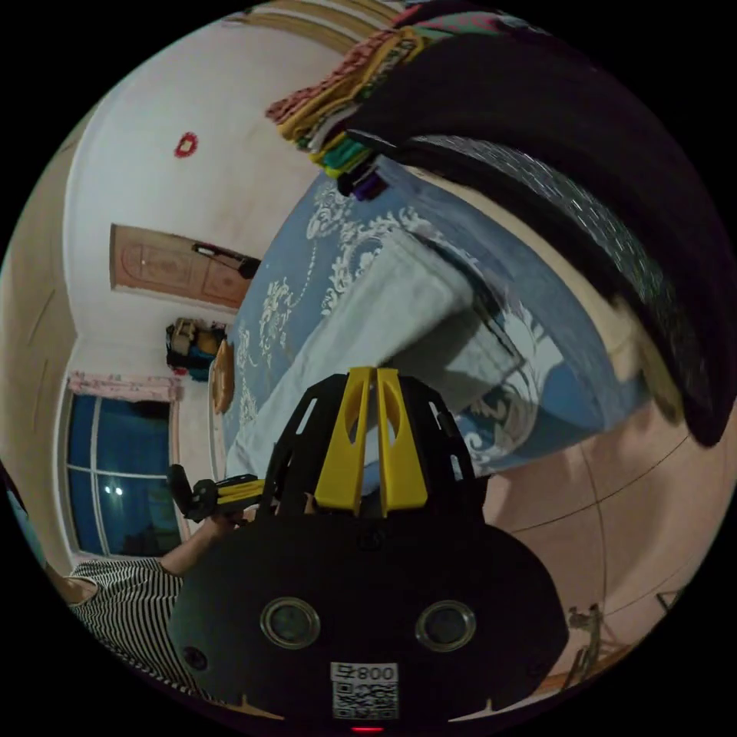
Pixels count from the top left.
How far does pixel (259, 434) lie from the point of view of this shot? I need it in mm. No need to be exact. Leave out the unit.
707
How far does pixel (193, 423) lie from the point of view of this shot? I need it in mm. No need to be exact. Leave out the unit.
3198
How far does pixel (218, 237) lie from the point of view of this shot? I need it in mm. No need to be exact. Leave out the unit.
2243
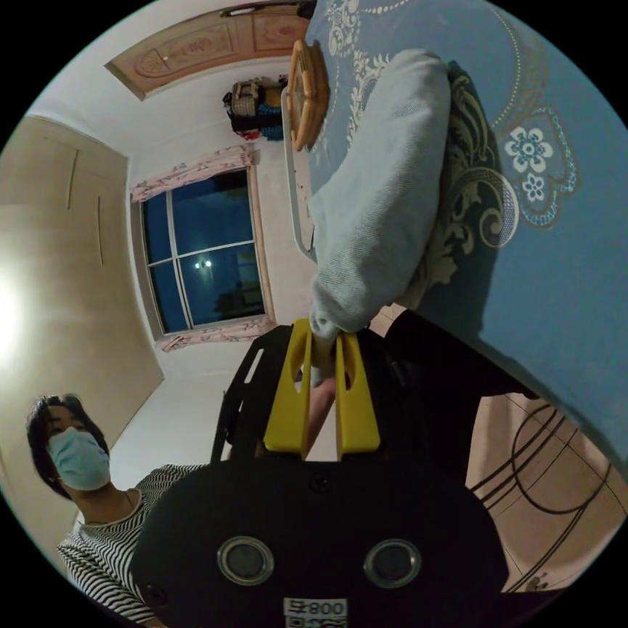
How far does pixel (308, 502) lie from the point of view of this shot? I need it in mm. No need to be exact. Leave out the unit.
38
How far does pixel (244, 205) lie from the point of view of this shot? I need it in mm. No need to be exact. Leave out the unit.
3403
How far does pixel (261, 247) lie from the point of view of this shot? I need it in mm. No need to be exact. Leave out the unit.
3547
